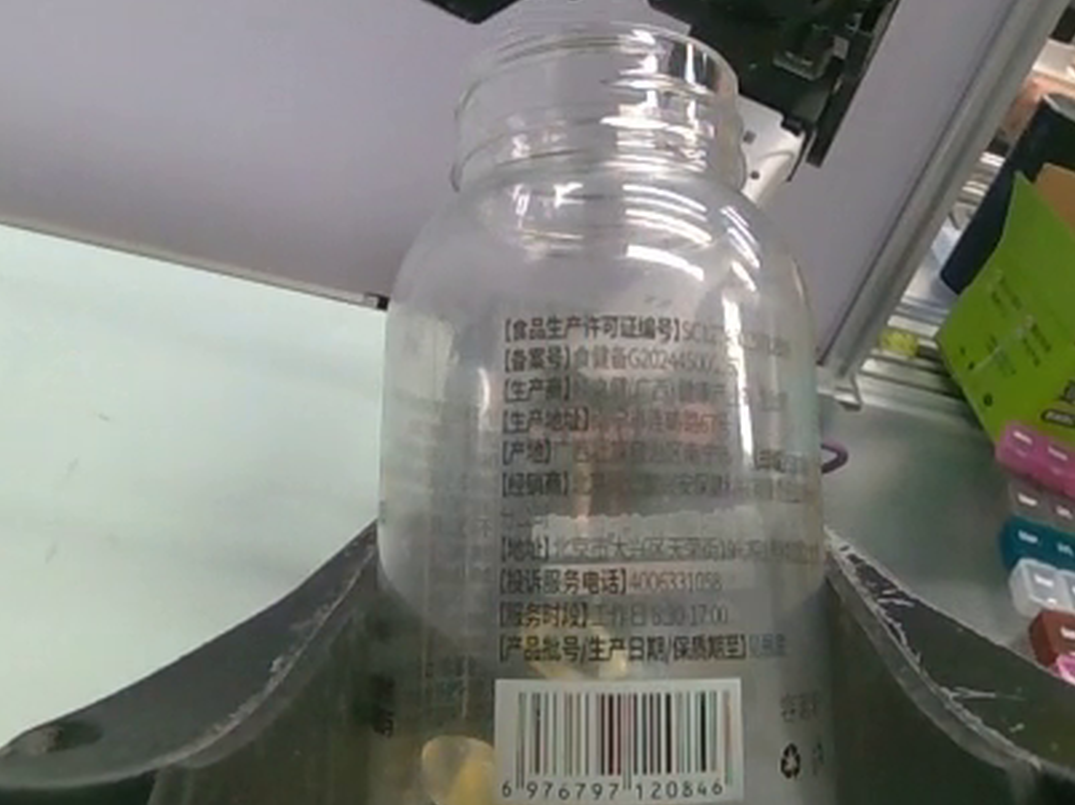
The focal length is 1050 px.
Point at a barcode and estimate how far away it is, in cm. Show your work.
Location: (600, 744)
Edge pixels: (496, 743), (742, 743)
Span in pixels = 742 - 496 = 246 px
True span ≈ 2.3 cm
Depth = focal length * true span / span in pixels = 1050 * 2.3 / 246 = 9.8 cm
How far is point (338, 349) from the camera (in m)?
0.723
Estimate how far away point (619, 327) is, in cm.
10.7
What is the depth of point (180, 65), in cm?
71.1
